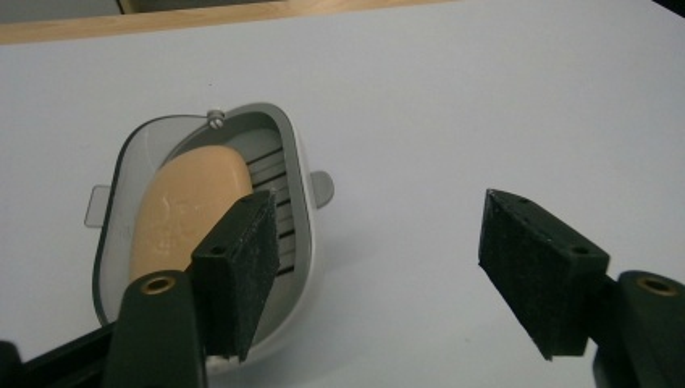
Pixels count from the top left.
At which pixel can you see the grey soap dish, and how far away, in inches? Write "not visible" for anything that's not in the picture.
x=302, y=172, 7 inches
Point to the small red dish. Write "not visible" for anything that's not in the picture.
not visible
